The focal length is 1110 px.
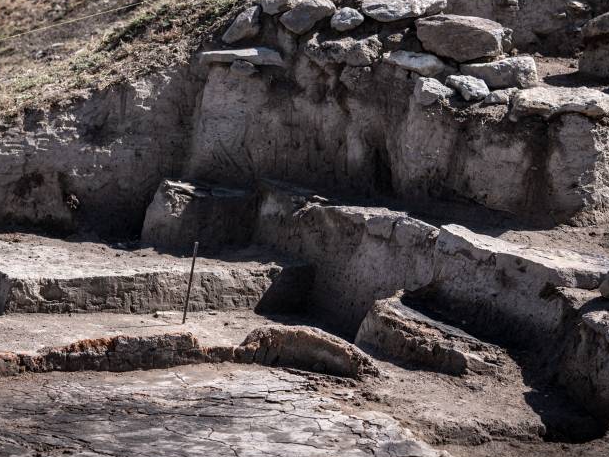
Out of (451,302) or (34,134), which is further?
(34,134)

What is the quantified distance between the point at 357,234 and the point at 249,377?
2.16 metres

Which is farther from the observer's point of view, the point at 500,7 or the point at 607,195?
the point at 500,7

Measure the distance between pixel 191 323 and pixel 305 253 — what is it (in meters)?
1.46

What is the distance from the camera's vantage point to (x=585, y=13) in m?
10.7

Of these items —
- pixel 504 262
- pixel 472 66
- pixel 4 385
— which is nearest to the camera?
pixel 4 385

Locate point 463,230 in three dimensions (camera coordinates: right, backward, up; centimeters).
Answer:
(117, -818, -1)

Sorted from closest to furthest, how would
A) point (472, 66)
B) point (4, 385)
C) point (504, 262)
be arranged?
point (4, 385) → point (504, 262) → point (472, 66)

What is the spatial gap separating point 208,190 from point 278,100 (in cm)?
103

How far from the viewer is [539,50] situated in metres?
10.5

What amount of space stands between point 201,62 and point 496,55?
2.58 meters

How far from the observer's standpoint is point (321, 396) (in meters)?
6.73

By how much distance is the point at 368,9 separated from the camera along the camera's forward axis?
9.66 metres

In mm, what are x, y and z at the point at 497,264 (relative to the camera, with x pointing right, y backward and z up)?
(1330, -7707, -247)

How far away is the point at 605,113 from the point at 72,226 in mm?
4543

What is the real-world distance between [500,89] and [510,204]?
1.01 m

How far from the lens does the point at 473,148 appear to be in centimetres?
888

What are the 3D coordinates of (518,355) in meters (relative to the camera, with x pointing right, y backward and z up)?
(1.40, -7.32, -0.83)

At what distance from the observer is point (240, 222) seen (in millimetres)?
9633

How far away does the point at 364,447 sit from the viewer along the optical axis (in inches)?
236

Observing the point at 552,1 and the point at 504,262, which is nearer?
the point at 504,262

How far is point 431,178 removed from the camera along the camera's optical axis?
29.9ft

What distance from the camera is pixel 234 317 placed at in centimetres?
854
